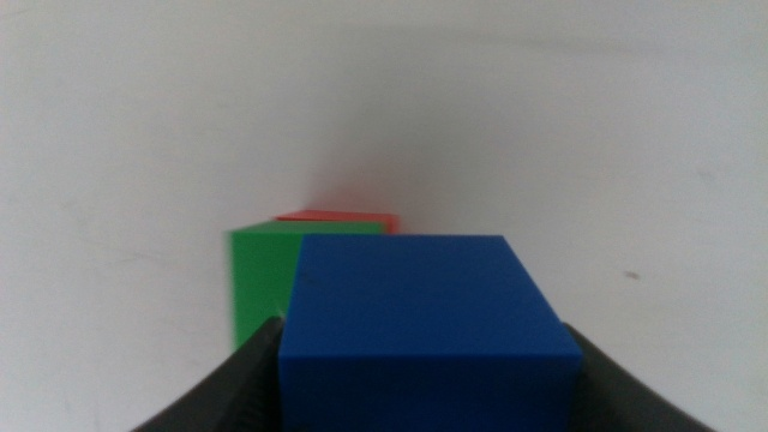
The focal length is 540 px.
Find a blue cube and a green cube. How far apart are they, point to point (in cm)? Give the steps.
Blue cube: pixel (427, 347), depth ≈ 9.2 cm
Green cube: pixel (265, 244), depth ≈ 17.7 cm
Difference across the image ≈ 4.7 cm
Depth difference = 17.7 - 9.2 = 8.5 cm
Distance = √(difference across the image² + depth difference²) = √(4.7² + 8.5²) = 9.7 cm
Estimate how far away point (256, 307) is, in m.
0.180
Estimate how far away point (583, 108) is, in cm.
26.7
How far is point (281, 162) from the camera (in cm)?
27.8
